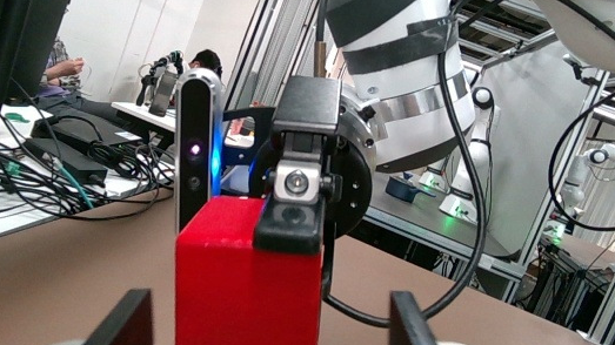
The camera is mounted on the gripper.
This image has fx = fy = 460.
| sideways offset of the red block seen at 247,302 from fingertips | left: 1cm |
